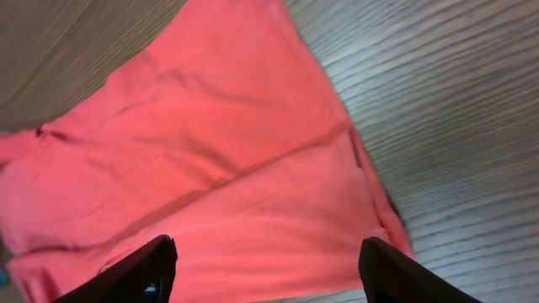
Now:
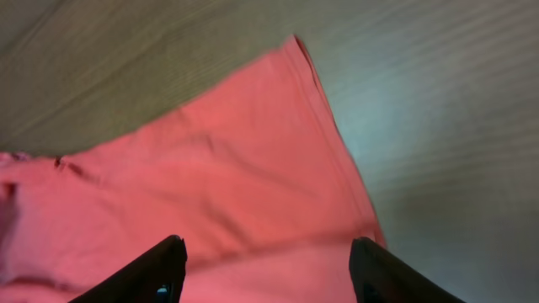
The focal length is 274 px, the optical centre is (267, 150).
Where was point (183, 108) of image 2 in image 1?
[146, 50]
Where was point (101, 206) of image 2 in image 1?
[91, 166]
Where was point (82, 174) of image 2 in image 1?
[66, 138]
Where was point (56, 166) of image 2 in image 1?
[38, 135]
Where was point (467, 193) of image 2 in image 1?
[431, 76]
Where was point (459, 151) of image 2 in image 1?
[420, 35]
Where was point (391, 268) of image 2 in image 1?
on the gripper
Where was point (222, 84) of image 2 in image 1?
[182, 15]
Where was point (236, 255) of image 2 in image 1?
[225, 183]
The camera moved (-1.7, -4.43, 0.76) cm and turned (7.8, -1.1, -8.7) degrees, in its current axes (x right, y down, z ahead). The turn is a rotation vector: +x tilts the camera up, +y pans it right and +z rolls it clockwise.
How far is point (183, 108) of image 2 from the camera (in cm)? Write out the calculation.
In image 1: (146, 50)
Lens distortion: small
With the camera's turn undone = (146, 50) rotated by (-7.8, 1.1, 8.7) degrees = (170, 75)
Parallax in y = 75 - 108 = -33 px
Pixels from centre = 75 - 150 = -75 px
Depth = (focal length × move down - pixels from centre × move ahead) / parallax = (274 × (-4.43) - (-75) × 0.76) / (-33) = (-1213.82 - (-57)) / (-33) = -1156.82 / (-33) = 35.1 cm
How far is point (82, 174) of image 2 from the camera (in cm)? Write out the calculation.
In image 1: (66, 138)
Lens distortion: small
With the camera's turn undone = (66, 138) rotated by (-7.8, 1.1, 8.7) degrees = (76, 146)
Parallax in y = 146 - 174 = -28 px
Pixels from centre = 146 - 150 = -4 px
Depth = (focal length × move down - pixels from centre × move ahead) / parallax = (274 × (-4.43) - (-4) × 0.76) / (-28) = (-1213.82 - (-3.04)) / (-28) = -1210.78 / (-28) = 43.2 cm
